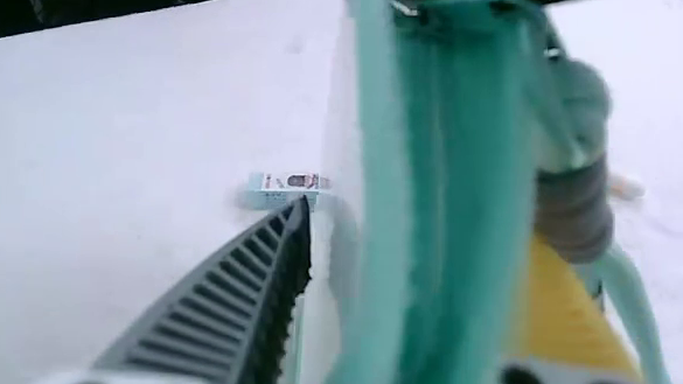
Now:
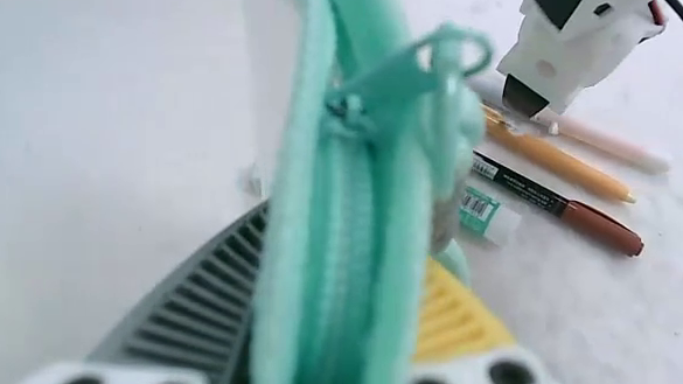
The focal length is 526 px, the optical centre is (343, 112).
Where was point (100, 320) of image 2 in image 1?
[95, 324]
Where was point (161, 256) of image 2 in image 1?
[159, 266]
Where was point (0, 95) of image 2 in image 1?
[14, 123]
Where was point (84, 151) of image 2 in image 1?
[90, 172]
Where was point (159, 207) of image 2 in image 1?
[159, 222]
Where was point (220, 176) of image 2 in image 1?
[219, 196]
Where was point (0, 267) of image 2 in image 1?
[0, 275]
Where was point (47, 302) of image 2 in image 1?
[43, 307]
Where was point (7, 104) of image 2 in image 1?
[20, 131]
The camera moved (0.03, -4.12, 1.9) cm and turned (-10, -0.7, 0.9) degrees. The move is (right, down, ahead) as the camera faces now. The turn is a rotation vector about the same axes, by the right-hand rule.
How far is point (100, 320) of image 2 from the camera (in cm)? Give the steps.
In image 1: (95, 324)
Lens distortion: small
With the camera's turn undone = (95, 324) rotated by (10, 0.7, -0.9) degrees = (118, 226)
Shift in y = 226 - 320 = -94 px
Pixels from centre = 226 - 112 = 114 px
Depth = (focal length · move down - pixels from centre · move ahead) / shift = (526 · (-4.12) - 114 · 1.9) / (-94) = (-2167.12 - 216.6) / (-94) = -2383.72 / (-94) = 25.4 cm
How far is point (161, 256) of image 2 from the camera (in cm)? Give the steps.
In image 1: (159, 266)
Lens distortion: small
With the camera's turn undone = (159, 266) rotated by (10, 0.7, -0.9) degrees = (174, 173)
Shift in y = 173 - 256 = -83 px
Pixels from centre = 173 - 112 = 61 px
Depth = (focal length · move down - pixels from centre · move ahead) / shift = (526 · (-4.12) - 61 · 1.9) / (-83) = (-2167.12 - 115.9) / (-83) = -2283.02 / (-83) = 27.5 cm
